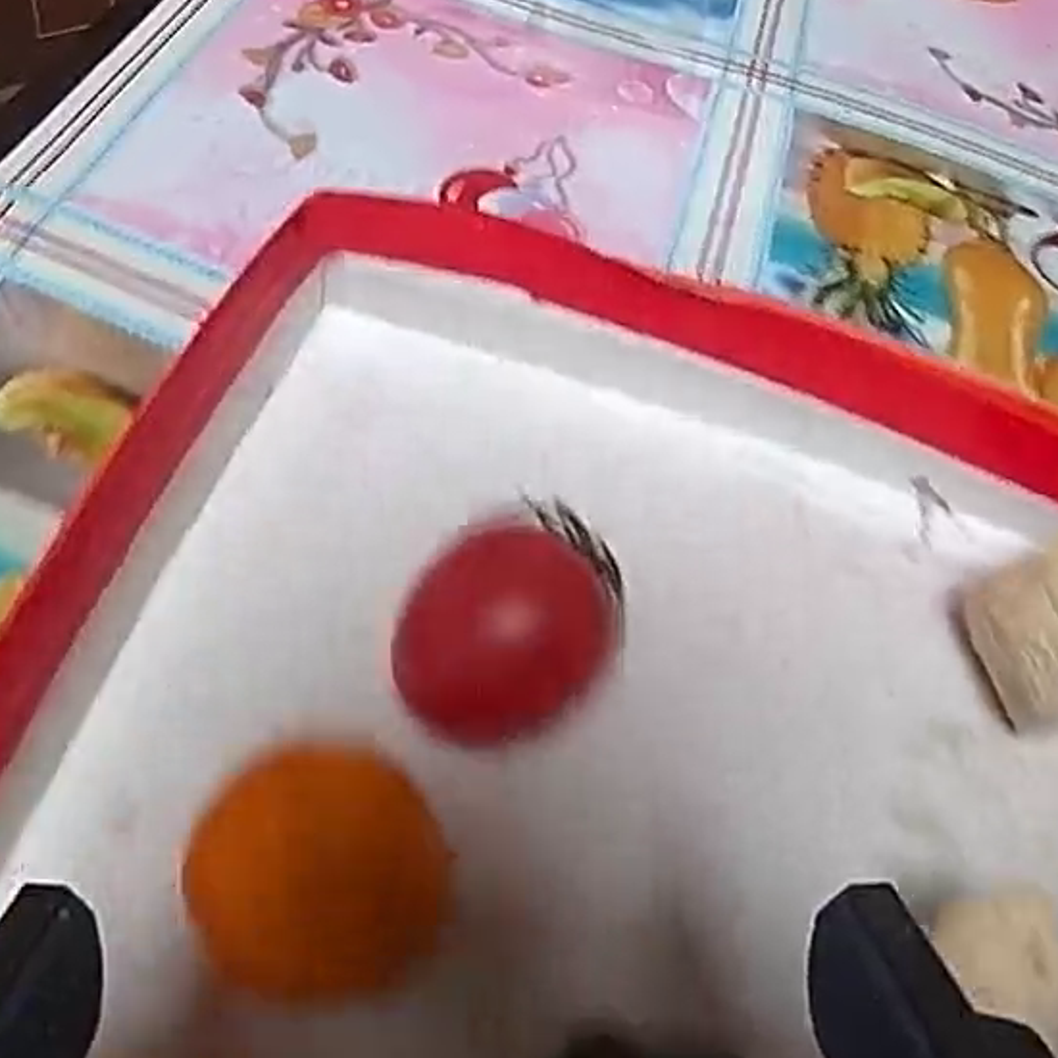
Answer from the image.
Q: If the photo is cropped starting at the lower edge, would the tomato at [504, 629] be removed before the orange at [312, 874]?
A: no
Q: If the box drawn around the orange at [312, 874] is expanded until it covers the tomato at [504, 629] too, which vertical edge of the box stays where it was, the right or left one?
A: left
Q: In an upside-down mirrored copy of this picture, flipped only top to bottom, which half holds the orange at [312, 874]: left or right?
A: left
